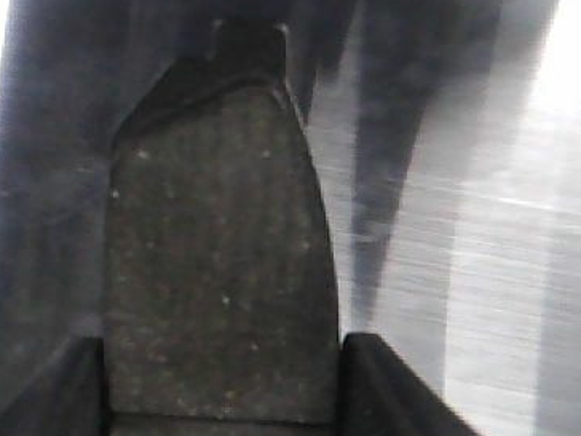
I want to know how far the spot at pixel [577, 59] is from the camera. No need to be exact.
Estimated at 18 cm.
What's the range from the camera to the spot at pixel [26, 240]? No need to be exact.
Depth: 20 cm.
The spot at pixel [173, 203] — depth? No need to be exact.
11 cm or so.
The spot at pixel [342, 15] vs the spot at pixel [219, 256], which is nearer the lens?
The spot at pixel [219, 256] is nearer the lens.
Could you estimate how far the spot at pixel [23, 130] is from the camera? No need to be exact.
About 19 cm.
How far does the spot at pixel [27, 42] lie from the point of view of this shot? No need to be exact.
18 cm.
